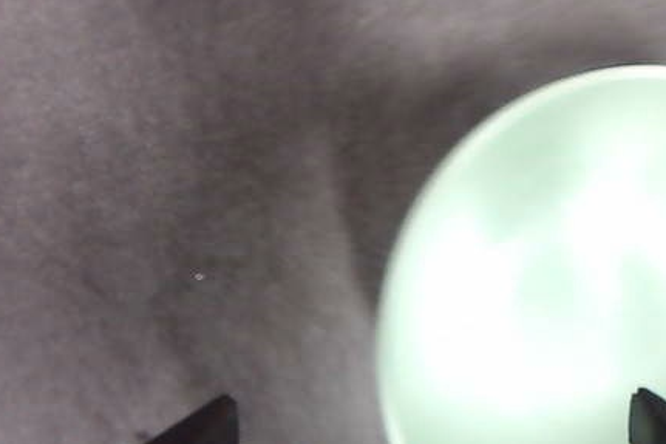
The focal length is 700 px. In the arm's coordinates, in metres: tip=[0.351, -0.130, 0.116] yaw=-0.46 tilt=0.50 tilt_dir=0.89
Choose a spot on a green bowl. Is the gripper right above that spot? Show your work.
Green bowl: at (646, 226)
Spot straight below the gripper: (418, 392)
Offset right in the image ≈ 0.072 m
Offset up in the image ≈ 0.046 m
Image right, in the arm's axes = (cos(yaw), sin(yaw)) = (cos(-0.46), sin(-0.46)) = (0.896, -0.444)
Image up, in the arm's axes = (-sin(yaw), cos(yaw)) = (0.444, 0.896)
Move = offset right × image right + offset up × image up = 0.072 × (0.896, -0.444) + 0.046 × (0.444, 0.896) = (0.085, 0.009) m
Goal = tip + move = (0.351, -0.130) + (0.085, 0.009) = (0.436, -0.121) m
Length of the move = √(0.085² + 0.009²) = 0.085 m
Lined up (within 0.02 m)? 0.085 ≥ 0.02, so no
